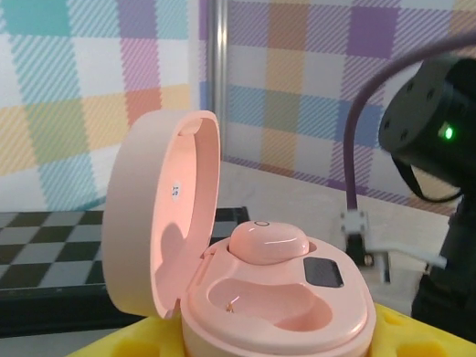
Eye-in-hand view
If a spotlight crossed the photo starting at the right edge, would it light the checkerboard at 45,254 before or after lighting the centre? -> after
Sweeping a vertical line from the image's left edge toward its right, would it reach the seated earbud at 259,243 before the lid at 178,227? -> no
If you cropped inward from the right edge of this photo, which would be cut off first, the lid at 178,227 or the seated earbud at 259,243? -> the seated earbud
